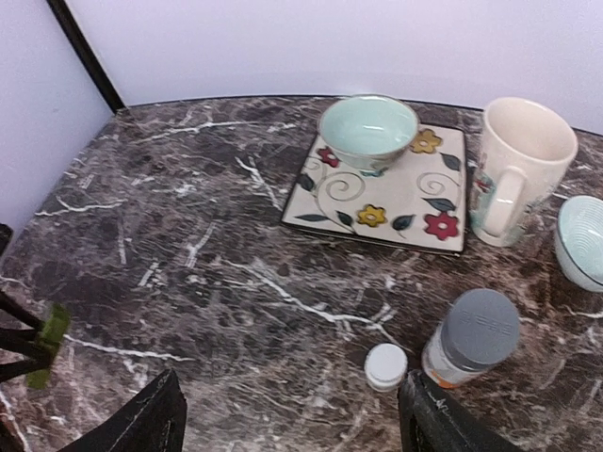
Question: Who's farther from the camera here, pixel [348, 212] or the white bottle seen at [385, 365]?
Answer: pixel [348, 212]

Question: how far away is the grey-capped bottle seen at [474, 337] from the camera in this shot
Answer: about 16.9 cm

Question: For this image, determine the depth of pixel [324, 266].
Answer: about 34.3 cm

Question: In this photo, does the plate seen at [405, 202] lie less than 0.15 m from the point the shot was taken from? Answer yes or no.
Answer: no

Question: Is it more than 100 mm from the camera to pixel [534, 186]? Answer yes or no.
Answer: yes

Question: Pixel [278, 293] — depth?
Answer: about 33.7 cm

